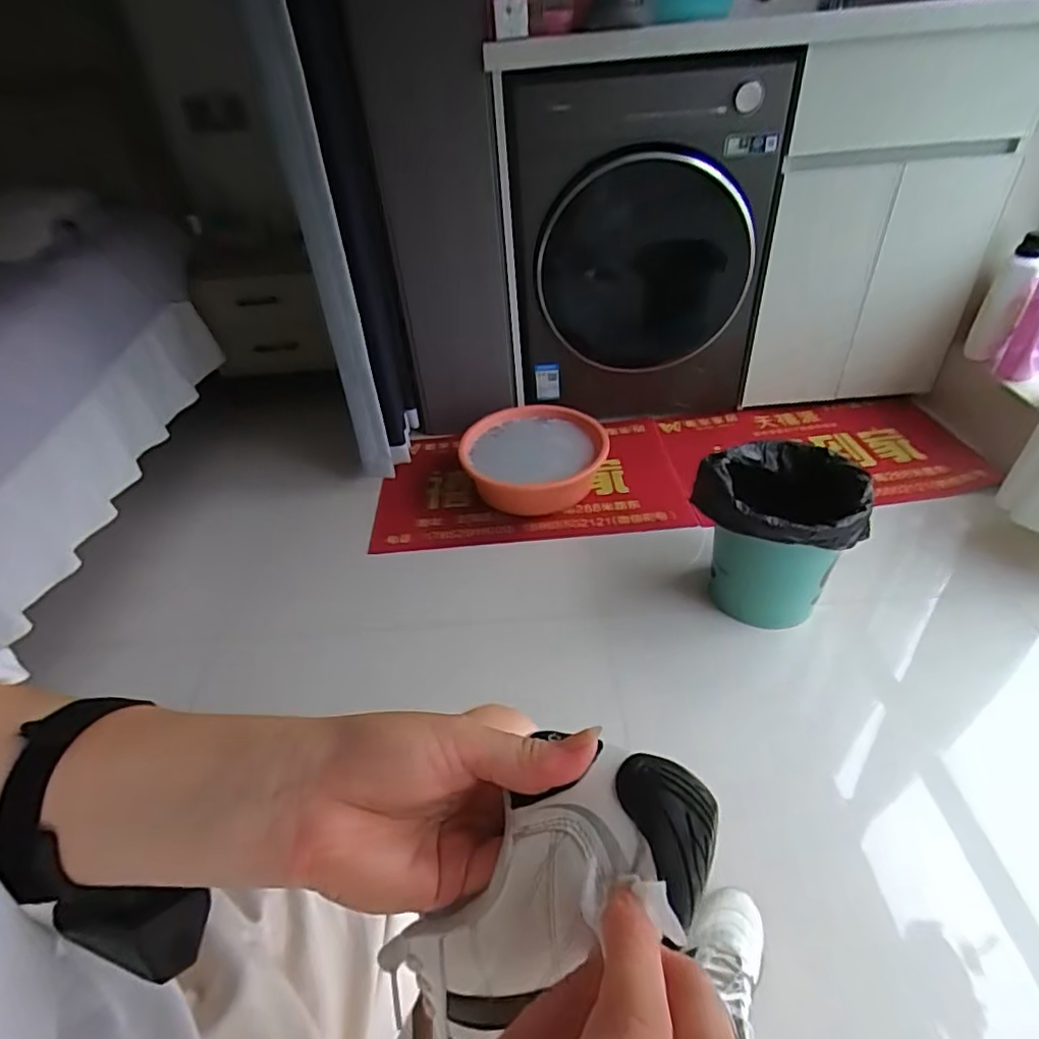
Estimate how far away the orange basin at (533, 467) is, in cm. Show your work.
Opposite edges: (458, 456), (608, 456)
Actual span ≈ 39.3 cm
Apparent span = 608 - 458 = 150 px
Focal length ≈ 600 px
Depth = focal length · actual span / apparent span = 600 · 39.3 / 150 = 157.2 cm
